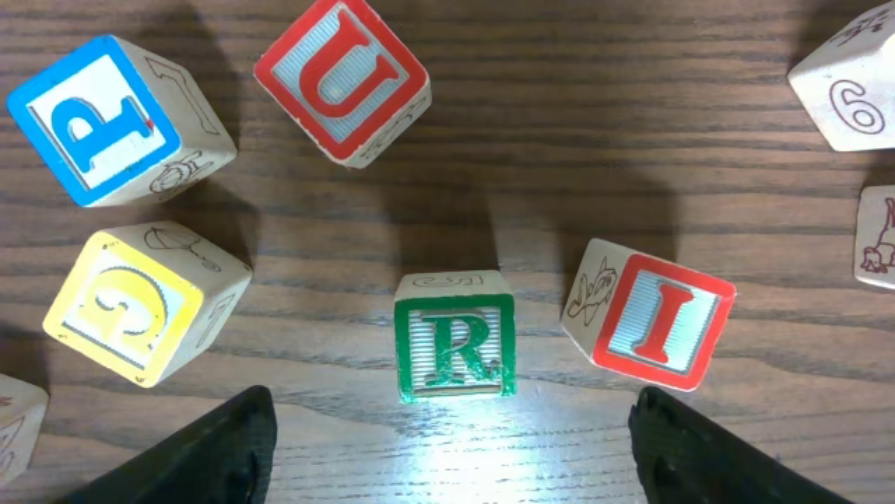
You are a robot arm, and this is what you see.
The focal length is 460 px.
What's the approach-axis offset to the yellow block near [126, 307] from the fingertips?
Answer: 2.1 centimetres
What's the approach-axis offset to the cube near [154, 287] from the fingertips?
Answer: 2.2 centimetres
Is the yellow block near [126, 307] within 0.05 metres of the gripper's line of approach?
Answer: no
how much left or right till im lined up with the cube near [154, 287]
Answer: 7.0 centimetres left
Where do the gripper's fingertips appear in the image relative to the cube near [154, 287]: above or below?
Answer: below
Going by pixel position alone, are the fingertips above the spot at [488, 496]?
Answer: yes
